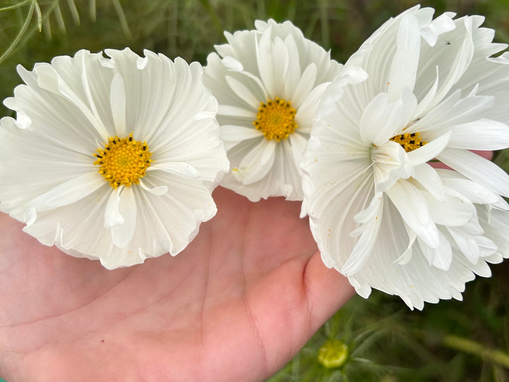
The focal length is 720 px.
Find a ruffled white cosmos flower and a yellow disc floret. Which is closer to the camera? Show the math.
Ruffled white cosmos flower: pixel (398, 153), depth ~ 17.7 cm
Yellow disc floret: pixel (123, 160), depth ~ 20.6 cm
Depths: 17.7 < 20.6
Closer: ruffled white cosmos flower
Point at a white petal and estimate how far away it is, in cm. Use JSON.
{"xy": [405, 56], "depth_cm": 17.8}
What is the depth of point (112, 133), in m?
0.21
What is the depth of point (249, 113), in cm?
21.9
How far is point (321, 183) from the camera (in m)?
0.18
